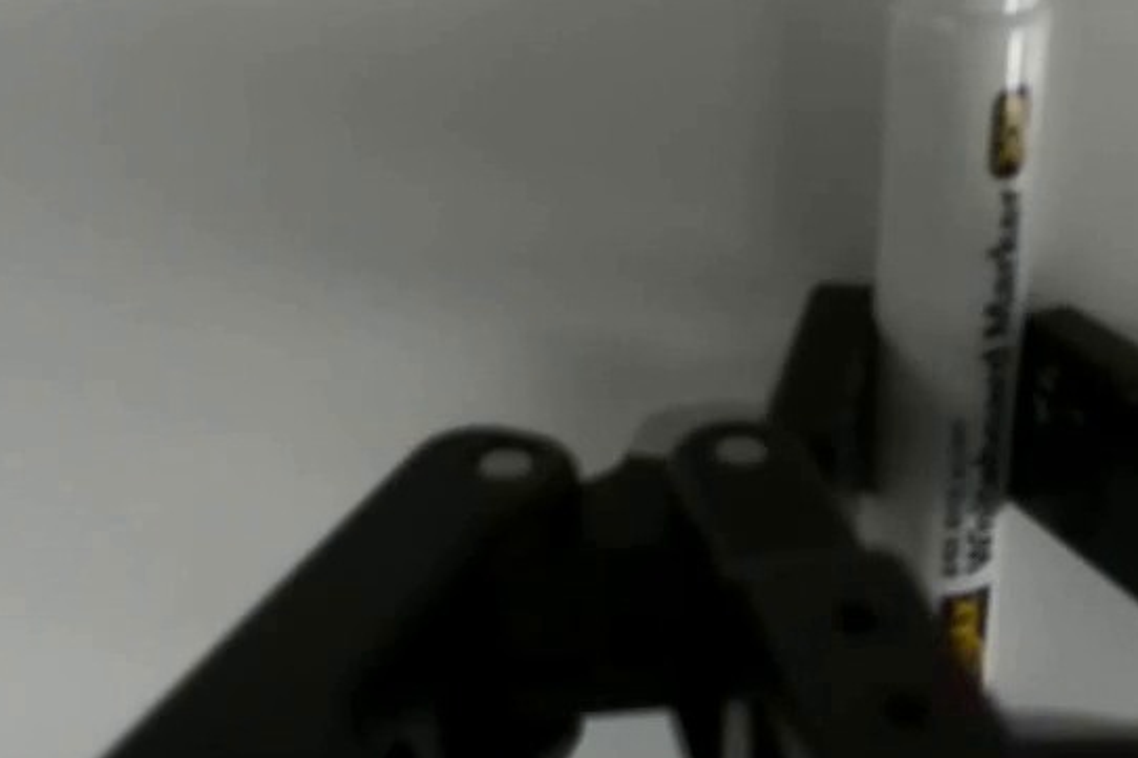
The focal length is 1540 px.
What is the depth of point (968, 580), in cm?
10.2
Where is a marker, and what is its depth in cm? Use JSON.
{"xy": [966, 30], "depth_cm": 14.2}
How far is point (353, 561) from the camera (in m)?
0.111
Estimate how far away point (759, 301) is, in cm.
17.4
